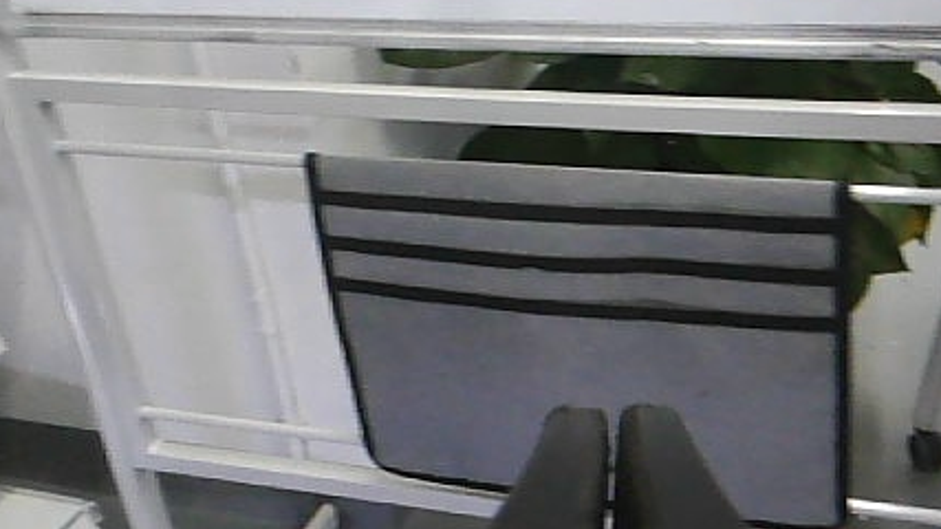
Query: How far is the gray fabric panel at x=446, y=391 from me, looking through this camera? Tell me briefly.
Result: 0.890m.
